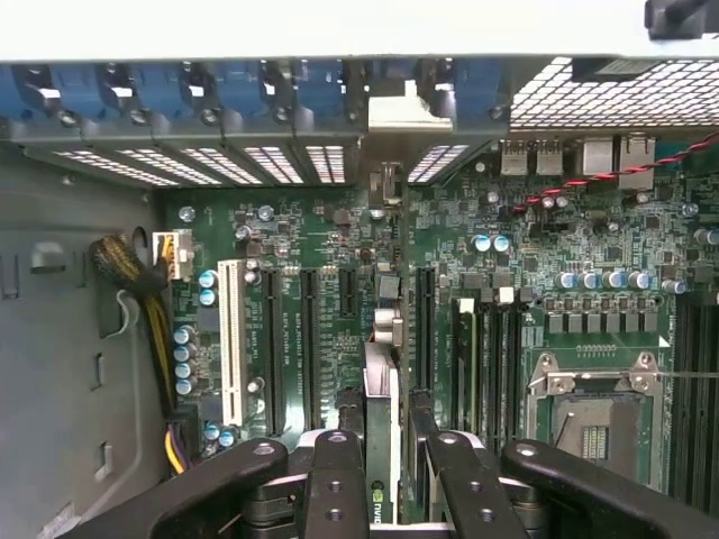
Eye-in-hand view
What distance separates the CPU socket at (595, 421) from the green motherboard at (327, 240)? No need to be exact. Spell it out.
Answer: eighteen centimetres
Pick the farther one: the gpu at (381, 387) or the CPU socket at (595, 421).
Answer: the CPU socket
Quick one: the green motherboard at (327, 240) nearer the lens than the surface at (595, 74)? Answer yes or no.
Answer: no
